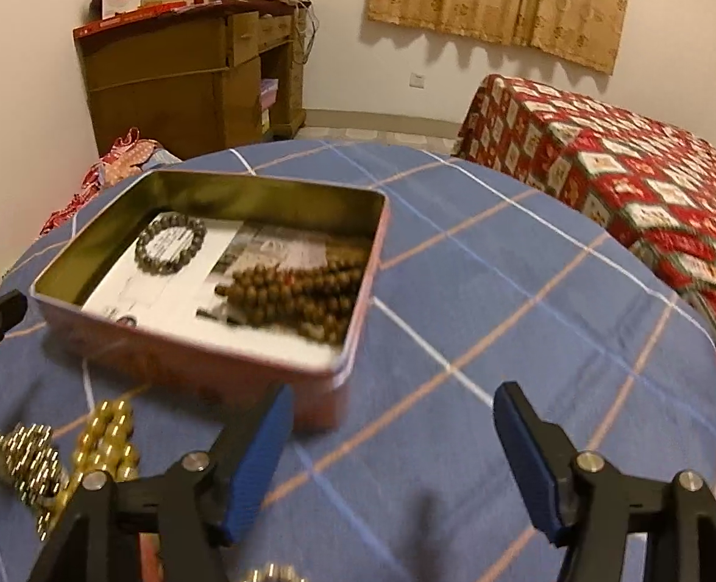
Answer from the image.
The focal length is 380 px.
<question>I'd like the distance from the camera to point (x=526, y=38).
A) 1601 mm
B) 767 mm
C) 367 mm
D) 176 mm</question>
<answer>A</answer>
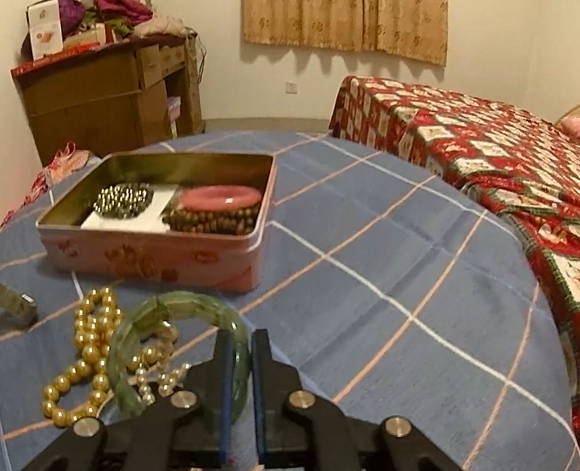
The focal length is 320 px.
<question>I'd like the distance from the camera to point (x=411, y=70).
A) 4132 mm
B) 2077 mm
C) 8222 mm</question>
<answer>B</answer>
